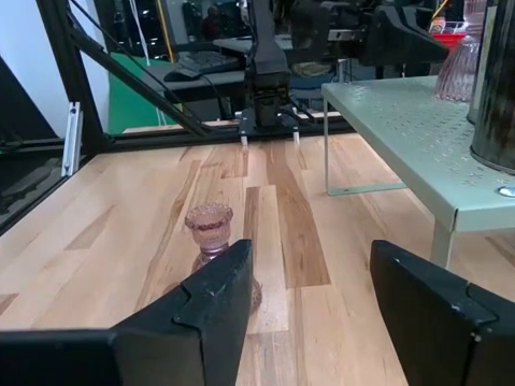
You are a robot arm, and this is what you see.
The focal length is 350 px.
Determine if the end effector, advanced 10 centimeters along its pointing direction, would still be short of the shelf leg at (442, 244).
No
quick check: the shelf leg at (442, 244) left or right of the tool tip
Should be right.
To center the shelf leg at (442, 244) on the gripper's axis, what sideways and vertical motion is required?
You'd move 6.3 centimeters to the right and 2.3 centimeters down.
